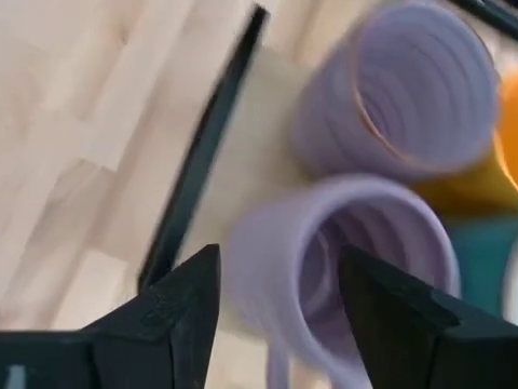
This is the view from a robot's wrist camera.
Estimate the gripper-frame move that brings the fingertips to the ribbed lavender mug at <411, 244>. 7.1 cm right, 3.0 cm down, 6.1 cm forward
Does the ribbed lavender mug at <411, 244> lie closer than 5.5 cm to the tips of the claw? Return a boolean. False
